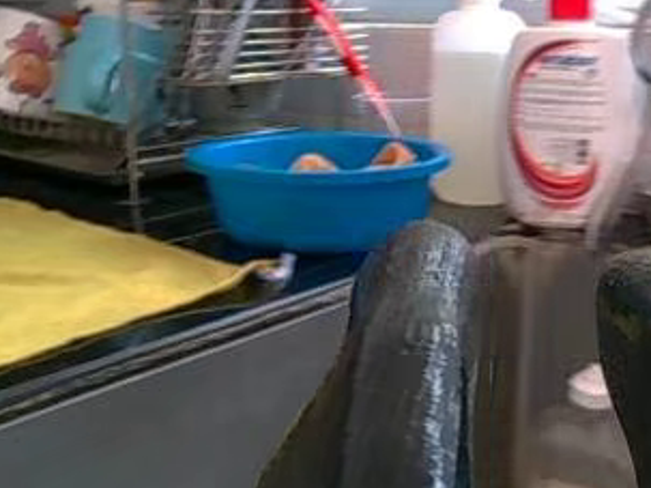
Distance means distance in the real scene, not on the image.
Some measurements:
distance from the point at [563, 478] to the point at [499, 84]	10.5 inches
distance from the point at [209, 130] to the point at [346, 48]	5.3 inches
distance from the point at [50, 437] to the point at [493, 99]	14.9 inches
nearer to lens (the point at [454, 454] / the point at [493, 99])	the point at [454, 454]
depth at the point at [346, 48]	25.8 inches
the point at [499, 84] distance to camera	22.9 inches
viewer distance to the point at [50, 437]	13.5 inches
